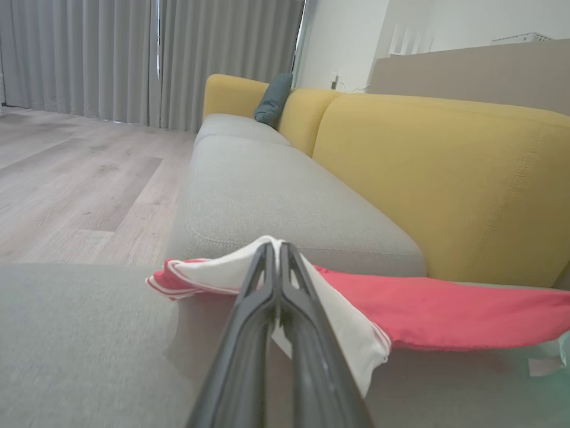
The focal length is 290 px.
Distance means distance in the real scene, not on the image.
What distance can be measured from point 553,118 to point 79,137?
9.366 ft

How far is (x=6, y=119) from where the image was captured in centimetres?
241.6

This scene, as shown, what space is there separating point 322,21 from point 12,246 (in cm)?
287.4

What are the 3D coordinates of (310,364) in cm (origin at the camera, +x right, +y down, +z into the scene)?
(0.6, 3.4, 6.3)

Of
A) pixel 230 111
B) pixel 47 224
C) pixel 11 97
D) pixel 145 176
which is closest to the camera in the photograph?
pixel 47 224

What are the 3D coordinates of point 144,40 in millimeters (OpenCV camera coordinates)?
(-1508, -1864, 3090)

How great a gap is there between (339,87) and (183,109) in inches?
82.19

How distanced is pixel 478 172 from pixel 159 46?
3548 mm

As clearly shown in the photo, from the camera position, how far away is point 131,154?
2.135 m

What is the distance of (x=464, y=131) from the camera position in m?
0.685

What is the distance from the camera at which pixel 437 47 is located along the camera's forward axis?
63.73 inches

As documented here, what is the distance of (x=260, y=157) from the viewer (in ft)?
3.596

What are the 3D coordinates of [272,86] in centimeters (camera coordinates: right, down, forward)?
(-10.0, -104.1, 240.7)

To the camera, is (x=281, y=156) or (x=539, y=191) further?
(x=281, y=156)

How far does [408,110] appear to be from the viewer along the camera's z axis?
91.1 centimetres

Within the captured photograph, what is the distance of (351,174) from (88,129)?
2675 mm

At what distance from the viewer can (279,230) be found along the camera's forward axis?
0.578m

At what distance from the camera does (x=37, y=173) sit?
1478 millimetres

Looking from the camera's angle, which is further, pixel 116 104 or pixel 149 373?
pixel 116 104

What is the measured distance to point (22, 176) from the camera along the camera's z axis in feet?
4.626

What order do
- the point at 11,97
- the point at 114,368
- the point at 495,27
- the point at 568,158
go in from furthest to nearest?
the point at 11,97 > the point at 495,27 > the point at 568,158 > the point at 114,368

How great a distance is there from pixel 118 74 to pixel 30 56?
0.886m

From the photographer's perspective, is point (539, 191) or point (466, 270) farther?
point (466, 270)
